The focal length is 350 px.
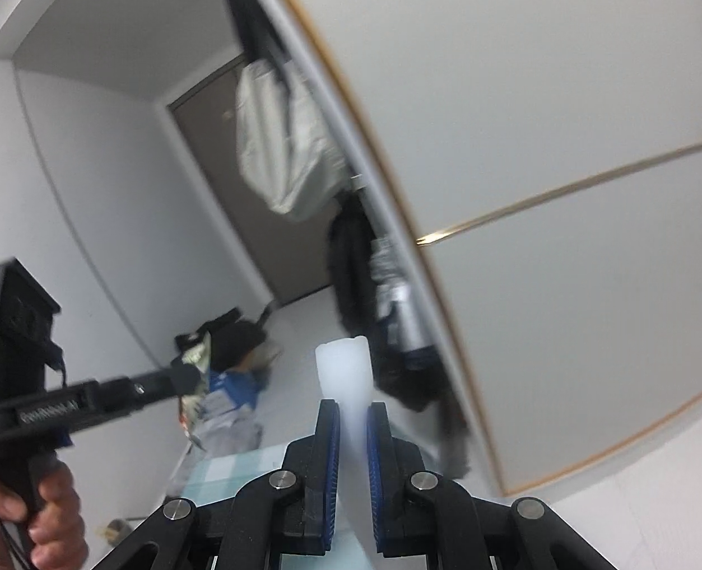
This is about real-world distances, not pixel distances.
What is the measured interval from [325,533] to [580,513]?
811 millimetres

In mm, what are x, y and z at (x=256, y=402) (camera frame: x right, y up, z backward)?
(-488, -596, -1659)

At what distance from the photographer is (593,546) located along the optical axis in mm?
427

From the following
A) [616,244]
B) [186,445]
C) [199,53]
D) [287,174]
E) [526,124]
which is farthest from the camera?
[199,53]

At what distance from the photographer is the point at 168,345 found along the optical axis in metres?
1.593

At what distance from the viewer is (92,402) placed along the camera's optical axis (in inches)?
4.42

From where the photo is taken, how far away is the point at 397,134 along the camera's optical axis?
34.4cm

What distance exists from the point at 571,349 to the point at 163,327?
177.1 centimetres

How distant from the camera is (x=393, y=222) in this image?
38.2 centimetres

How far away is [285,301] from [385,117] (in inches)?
104.77

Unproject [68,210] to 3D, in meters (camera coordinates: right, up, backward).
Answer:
(-1.343, 0.401, -1.218)

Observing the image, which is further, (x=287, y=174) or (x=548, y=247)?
(x=287, y=174)

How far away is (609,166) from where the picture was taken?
0.327 metres

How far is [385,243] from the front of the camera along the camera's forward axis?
0.582 meters

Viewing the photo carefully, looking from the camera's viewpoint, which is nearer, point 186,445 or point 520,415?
point 520,415

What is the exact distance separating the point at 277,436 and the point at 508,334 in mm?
1181

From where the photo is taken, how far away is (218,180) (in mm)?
2564

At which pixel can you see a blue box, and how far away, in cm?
(227, 387), 151.3 cm
